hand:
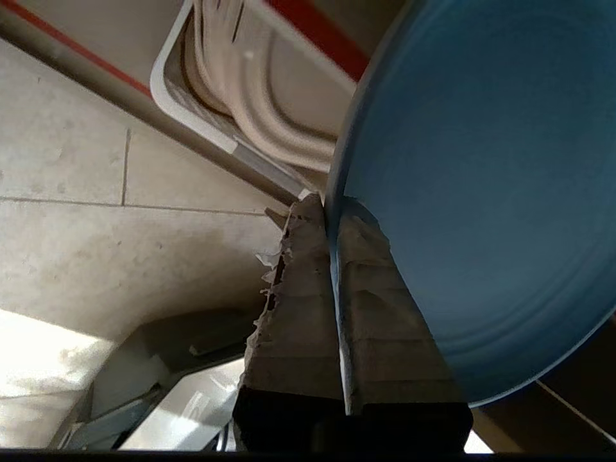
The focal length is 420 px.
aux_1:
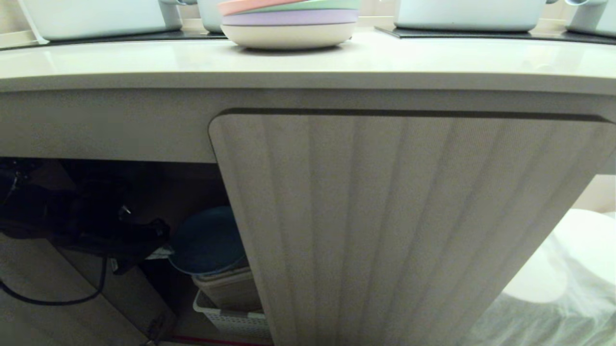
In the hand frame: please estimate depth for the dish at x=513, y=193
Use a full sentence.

The dish at x=513, y=193 sits 20.3 cm from the camera.

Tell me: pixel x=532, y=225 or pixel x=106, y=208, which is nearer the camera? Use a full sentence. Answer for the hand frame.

Weighing pixel x=532, y=225 against pixel x=106, y=208 for camera distance, the nearer is pixel x=532, y=225.

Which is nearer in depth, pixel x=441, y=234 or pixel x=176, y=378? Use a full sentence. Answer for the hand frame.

Of pixel x=176, y=378 and pixel x=441, y=234, the one nearer the lens is pixel x=441, y=234.

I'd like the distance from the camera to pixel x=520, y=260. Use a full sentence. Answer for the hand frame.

The estimated depth of pixel x=520, y=260 from the camera is 21.6 cm.

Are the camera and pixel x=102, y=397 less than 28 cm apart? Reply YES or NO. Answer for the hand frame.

NO

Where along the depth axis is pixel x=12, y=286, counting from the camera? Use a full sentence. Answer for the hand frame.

The distance from the camera to pixel x=12, y=286 comes out to 56.4 cm.

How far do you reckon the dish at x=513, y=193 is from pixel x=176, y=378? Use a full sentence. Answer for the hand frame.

The dish at x=513, y=193 and pixel x=176, y=378 are 42.2 cm apart.

